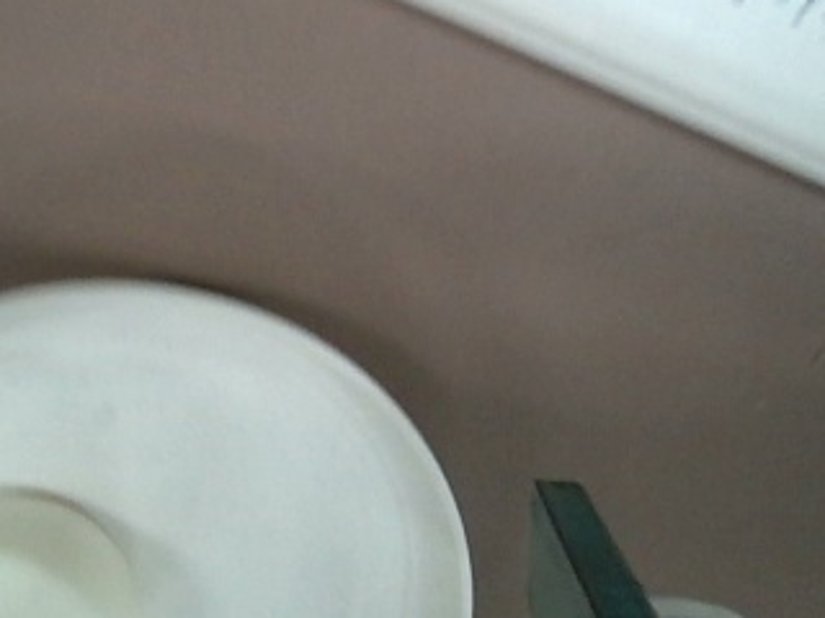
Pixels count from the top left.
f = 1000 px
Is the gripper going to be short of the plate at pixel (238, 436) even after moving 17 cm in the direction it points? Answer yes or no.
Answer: No
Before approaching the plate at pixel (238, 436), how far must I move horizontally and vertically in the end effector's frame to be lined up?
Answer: Left: 0.7 cm and down: 2.8 cm
